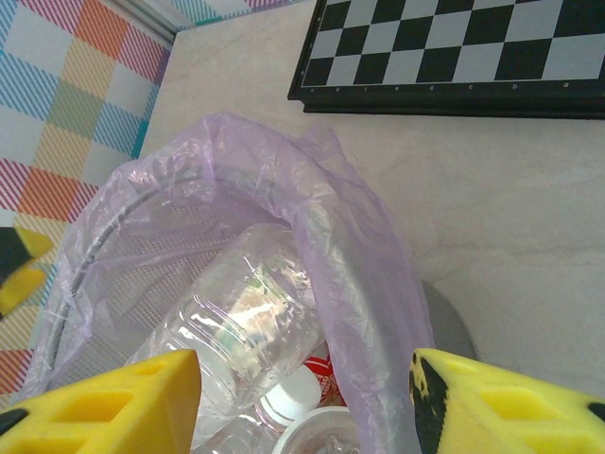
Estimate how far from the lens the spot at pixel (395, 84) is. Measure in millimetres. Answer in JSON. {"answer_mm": 417}
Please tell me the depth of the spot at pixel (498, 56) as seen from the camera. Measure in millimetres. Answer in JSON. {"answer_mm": 357}
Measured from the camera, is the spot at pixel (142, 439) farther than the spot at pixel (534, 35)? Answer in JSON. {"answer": false}
